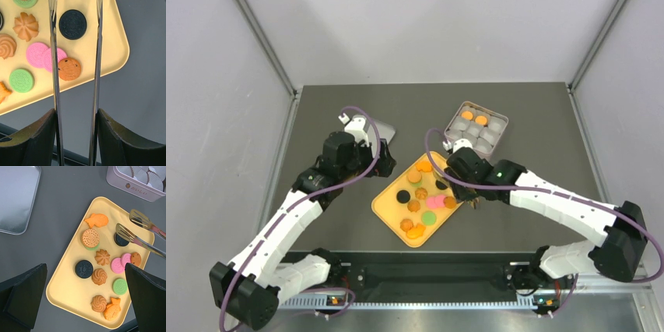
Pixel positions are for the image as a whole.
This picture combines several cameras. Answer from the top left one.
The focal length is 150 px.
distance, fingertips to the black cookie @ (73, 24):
15 centimeters
